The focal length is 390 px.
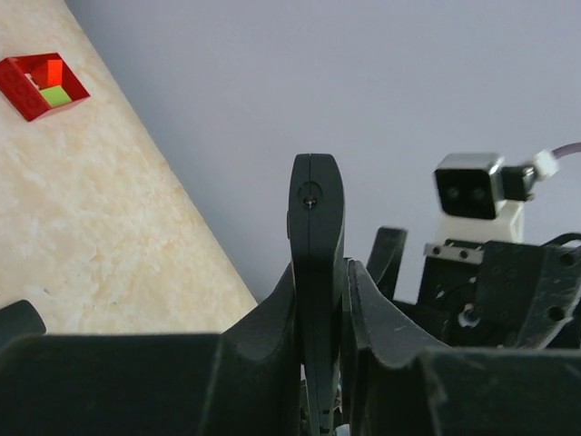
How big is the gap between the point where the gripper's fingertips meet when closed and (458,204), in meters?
0.158

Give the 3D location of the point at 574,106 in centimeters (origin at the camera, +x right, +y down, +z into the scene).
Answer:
(52.1, -20.4, 66.7)

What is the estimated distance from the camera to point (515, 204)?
0.246 metres

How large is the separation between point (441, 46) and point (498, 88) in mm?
130

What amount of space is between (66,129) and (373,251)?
46.3cm

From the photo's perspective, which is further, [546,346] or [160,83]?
[160,83]

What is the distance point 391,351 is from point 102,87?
2.341 feet

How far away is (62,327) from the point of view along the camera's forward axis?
404 mm

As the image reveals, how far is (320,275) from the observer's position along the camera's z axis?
0.096 meters

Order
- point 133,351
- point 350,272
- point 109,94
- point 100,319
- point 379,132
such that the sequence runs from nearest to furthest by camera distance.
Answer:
point 133,351, point 350,272, point 100,319, point 109,94, point 379,132

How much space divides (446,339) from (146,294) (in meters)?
0.411

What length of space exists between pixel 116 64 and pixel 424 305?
0.731 metres

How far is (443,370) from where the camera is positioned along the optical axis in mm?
37

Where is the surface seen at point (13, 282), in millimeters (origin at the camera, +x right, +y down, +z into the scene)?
(-254, 59, 383)

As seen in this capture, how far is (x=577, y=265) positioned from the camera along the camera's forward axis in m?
0.192

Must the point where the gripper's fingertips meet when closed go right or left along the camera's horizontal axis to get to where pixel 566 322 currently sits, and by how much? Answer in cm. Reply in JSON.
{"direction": "right", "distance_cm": 12.5}

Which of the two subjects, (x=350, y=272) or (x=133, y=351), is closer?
(x=133, y=351)

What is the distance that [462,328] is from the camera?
24.0 centimetres

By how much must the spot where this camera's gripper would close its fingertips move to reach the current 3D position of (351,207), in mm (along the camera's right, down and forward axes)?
(111, -40, 636)

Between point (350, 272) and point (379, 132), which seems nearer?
point (350, 272)

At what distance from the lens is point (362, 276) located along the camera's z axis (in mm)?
135

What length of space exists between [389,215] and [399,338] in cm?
72.0

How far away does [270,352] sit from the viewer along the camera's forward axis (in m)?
0.072

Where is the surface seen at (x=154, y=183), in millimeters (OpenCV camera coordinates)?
(-223, -58, 674)

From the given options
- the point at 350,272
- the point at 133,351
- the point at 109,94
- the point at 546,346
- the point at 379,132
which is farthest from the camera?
the point at 379,132

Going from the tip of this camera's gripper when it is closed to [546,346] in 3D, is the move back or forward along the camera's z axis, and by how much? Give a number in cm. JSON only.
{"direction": "forward", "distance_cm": 3.3}

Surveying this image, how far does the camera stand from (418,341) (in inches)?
3.22
